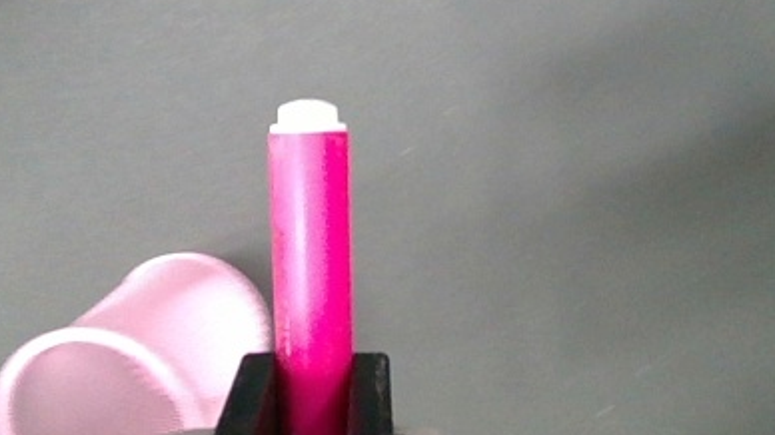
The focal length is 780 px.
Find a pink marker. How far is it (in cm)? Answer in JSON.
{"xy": [308, 142], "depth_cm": 14.4}
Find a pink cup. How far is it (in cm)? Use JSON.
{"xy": [112, 402], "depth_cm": 36.7}
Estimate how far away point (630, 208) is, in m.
0.35
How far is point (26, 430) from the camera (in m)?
0.32
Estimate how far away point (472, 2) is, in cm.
34.0
